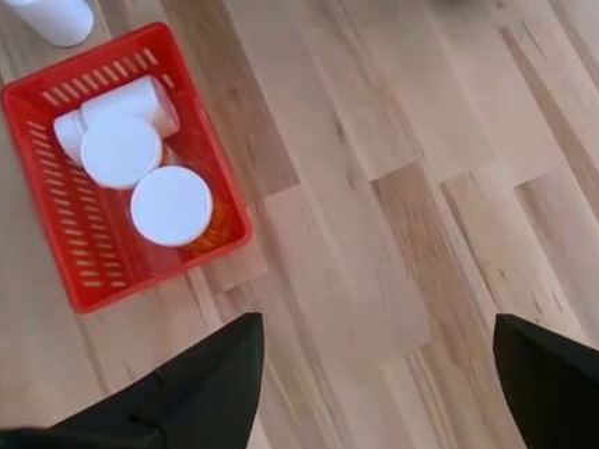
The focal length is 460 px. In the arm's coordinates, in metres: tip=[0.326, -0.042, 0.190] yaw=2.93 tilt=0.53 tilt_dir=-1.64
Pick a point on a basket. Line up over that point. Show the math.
Basket: pixel (60, 259)
Where the gripper would land: (382, 329)
Gap right in the image ≈ -0.185 m
Gap up in the image ≈ 0.039 m
Image right, in the arm's axes = (cos(yaw), sin(yaw)) = (cos(2.93), sin(2.93)) = (-0.978, 0.210)
Image up, in the arm's axes = (-sin(yaw), cos(yaw)) = (-0.210, -0.978)
Move = gap right × image right + gap up × image up = -0.185 × (-0.978, 0.210) + 0.039 × (-0.210, -0.978) = (0.173, -0.077) m
Target = tip + move = (0.326, -0.042) + (0.173, -0.077) = (0.499, -0.119) m
Length of the move = √(0.173² + (-0.077)²) = 0.189 m
Lined up to begin with (within 0.02 m)? 0.189 ≥ 0.02, so no
